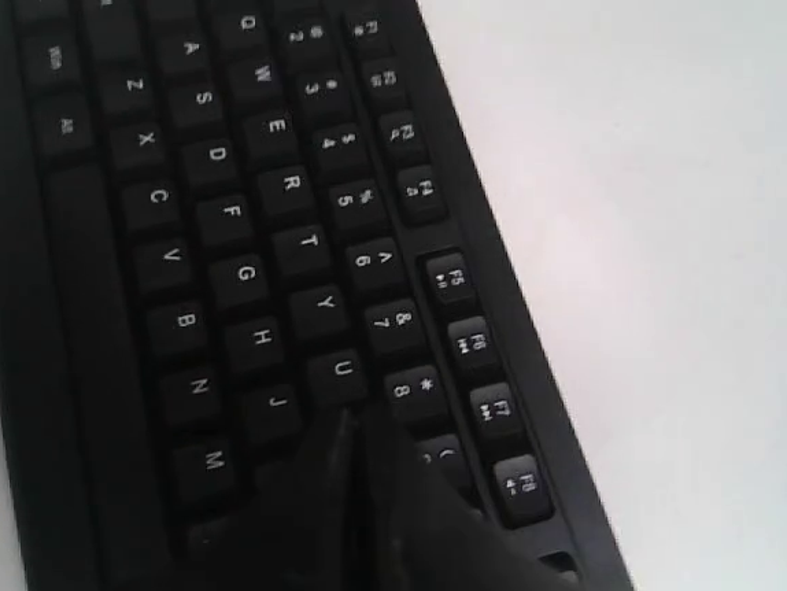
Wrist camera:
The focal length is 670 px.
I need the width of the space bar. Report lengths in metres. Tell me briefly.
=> Looks like 0.017 m.
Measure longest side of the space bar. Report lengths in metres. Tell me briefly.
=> Roughly 0.111 m.
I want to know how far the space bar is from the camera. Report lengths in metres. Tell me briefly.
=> I'd estimate 0.176 m.
